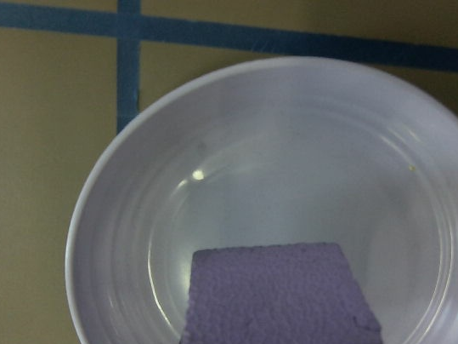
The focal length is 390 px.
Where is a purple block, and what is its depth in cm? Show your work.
Pixel: (281, 334)
Endpoints: (186, 326), (379, 326)
Span in the image = 379 - 186 = 193 px
Real span ~ 5.7 cm
Depth = focal length * real span / span in the image = 390 * 5.7 / 193 = 11.5 cm
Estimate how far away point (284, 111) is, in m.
0.17
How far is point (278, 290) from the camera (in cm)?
12.9
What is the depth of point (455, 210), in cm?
18.0
